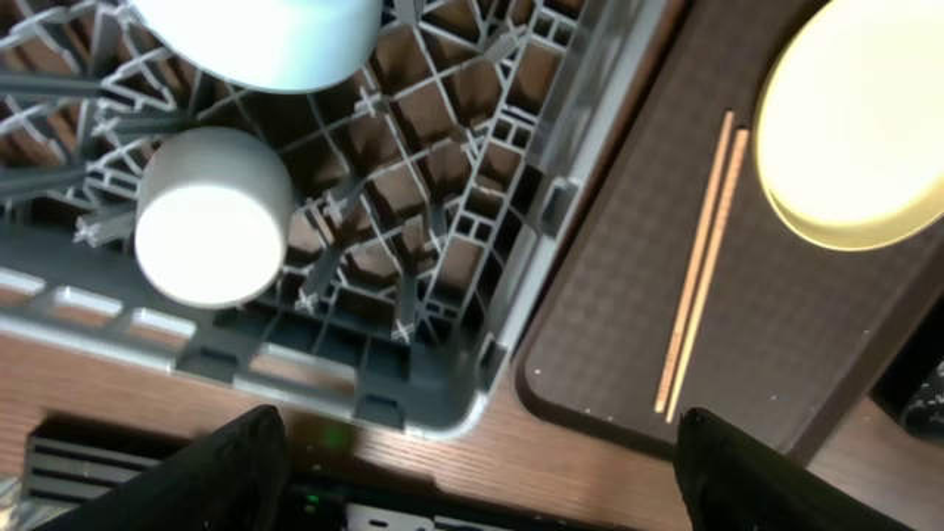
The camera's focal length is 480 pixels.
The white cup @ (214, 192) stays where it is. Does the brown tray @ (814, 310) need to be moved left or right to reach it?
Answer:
left
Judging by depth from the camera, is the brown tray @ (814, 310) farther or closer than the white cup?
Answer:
farther
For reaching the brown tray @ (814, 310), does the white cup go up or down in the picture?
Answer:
down
